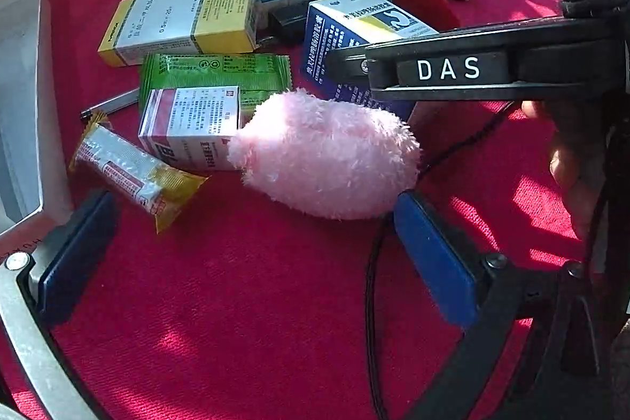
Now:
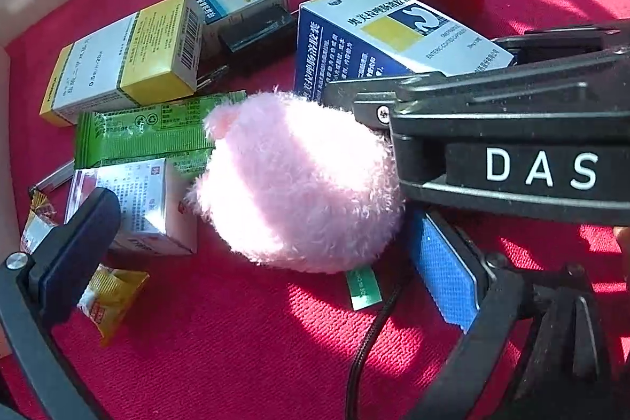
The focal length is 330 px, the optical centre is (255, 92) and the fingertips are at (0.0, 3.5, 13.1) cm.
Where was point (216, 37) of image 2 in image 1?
[266, 14]
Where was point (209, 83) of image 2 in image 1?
[260, 47]
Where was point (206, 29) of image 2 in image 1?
[260, 6]
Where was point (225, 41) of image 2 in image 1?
[275, 17]
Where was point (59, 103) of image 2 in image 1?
[123, 44]
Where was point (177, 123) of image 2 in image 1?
[236, 70]
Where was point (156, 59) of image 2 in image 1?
[230, 19]
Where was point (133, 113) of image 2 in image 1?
[197, 58]
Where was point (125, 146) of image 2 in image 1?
[191, 80]
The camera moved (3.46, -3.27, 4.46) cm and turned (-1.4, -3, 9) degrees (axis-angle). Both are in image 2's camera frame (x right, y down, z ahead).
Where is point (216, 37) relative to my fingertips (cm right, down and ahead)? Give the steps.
Same point in image 1: (266, 14)
Lens distortion: small
With the camera's turn undone = (266, 14) rotated by (1.4, 3, -9) degrees = (270, 3)
Shift in x = 270 - 216 = 54 px
Pixels from centre = 270 - 255 = 15 px
Depth = (focal length * move right - pixels from centre * move ahead) / shift = (330 * 3.46 - 15 * 4.46) / 54 = (1141.8 - 66.9) / 54 = 1074.9 / 54 = 19.9 cm
Right of the camera = (x - centre x) * depth / focal length = (216 - 255) * 19.9 / 330 = -2.4 cm
Down from the camera = (y - centre y) * depth / focal length = (37 - 92) * 19.9 / 330 = -3.3 cm
From the fingertips = (right, down, depth) - fingertips = (-2.4, -3.3, 19.9) - (0.0, 3.5, 13.1) = (-2.4, -6.8, 6.8) cm
Between the fingers? no
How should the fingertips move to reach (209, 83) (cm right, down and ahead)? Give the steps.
Same point in image 1: (260, 47)
Lens distortion: small
With the camera's turn undone = (260, 47) rotated by (1.4, 3, -9) degrees = (270, 37)
Shift in x = 270 - 209 = 61 px
Pixels from centre = 270 - 255 = 15 px
Depth = (focal length * move right - pixels from centre * move ahead) / shift = (330 * 3.46 - 15 * 4.46) / 61 = (1141.8 - 66.9) / 61 = 1074.9 / 61 = 17.6 cm
Right of the camera = (x - centre x) * depth / focal length = (209 - 255) * 17.6 / 330 = -2.5 cm
Down from the camera = (y - centre y) * depth / focal length = (83 - 92) * 17.6 / 330 = -0.5 cm
From the fingertips = (right, down, depth) - fingertips = (-2.5, -0.5, 17.6) - (0.0, 3.5, 13.1) = (-2.5, -4.0, 4.5) cm
Between the fingers? no
